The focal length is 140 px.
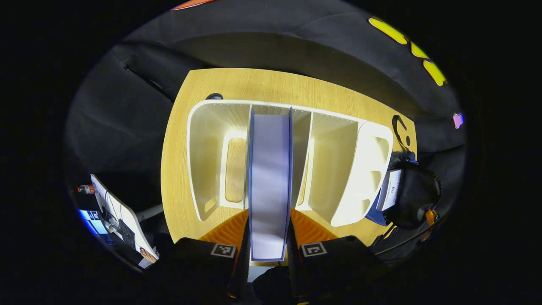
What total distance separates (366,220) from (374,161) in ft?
1.171

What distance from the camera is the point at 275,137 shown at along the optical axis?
4.38 inches

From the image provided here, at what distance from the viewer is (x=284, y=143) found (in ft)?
0.365

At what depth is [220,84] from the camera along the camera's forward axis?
307mm

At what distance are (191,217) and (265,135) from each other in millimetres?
342

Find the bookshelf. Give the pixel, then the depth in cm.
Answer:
(338,169), 21.0 cm

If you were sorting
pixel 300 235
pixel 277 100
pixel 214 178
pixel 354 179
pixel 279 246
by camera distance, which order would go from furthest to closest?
pixel 277 100 > pixel 214 178 > pixel 354 179 > pixel 279 246 > pixel 300 235

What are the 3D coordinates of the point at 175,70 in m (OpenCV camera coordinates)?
(-0.328, -0.330, 0.286)

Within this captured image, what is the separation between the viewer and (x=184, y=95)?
0.951 feet

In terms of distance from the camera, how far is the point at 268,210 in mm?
106

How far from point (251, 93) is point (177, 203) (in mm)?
389

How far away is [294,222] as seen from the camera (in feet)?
0.342

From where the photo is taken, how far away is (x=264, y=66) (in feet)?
1.066

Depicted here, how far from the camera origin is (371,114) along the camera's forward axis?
1.249 feet

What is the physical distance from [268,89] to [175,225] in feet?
1.707

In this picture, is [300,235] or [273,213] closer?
[300,235]

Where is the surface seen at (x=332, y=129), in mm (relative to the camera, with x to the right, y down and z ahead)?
(117, -51, 228)

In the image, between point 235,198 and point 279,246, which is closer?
point 279,246
